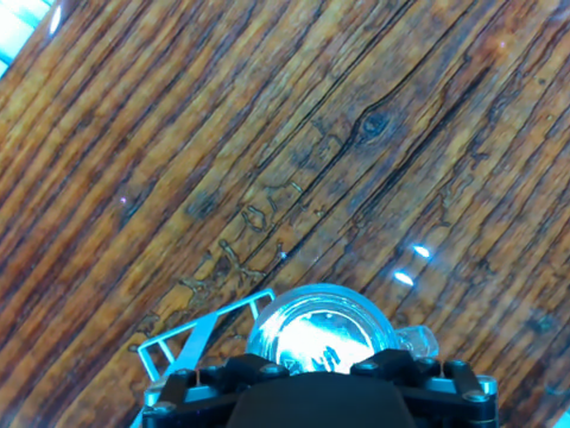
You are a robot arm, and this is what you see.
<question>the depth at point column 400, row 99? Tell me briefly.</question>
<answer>About 488 mm.</answer>
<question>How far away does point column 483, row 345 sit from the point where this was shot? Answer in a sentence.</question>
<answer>Its depth is about 507 mm.</answer>
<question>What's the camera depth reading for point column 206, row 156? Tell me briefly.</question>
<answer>Maybe 495 mm.</answer>
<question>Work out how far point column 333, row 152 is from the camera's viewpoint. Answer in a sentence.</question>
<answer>That's 493 mm.</answer>
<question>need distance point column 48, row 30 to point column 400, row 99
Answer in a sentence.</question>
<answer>I'd say 317 mm.</answer>
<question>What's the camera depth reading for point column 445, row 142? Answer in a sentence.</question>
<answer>I'd say 491 mm.</answer>
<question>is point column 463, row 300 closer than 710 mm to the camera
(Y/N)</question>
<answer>Y</answer>
